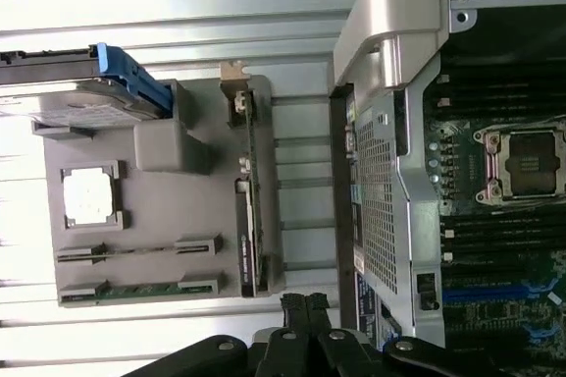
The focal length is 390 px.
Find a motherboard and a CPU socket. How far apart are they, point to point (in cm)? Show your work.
Motherboard: pixel (509, 128), depth ≈ 34.9 cm
CPU socket: pixel (531, 157), depth ≈ 35.0 cm
Difference across the image ≈ 3.4 cm
Depth difference = 35.0 − 34.9 = 0.1 cm
Distance = √(difference across the image² + depth difference²) = √(3.4² + 0.1²) = 3.4 cm
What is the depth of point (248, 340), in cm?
37.2
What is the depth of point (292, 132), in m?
0.369
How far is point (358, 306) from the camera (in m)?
0.356
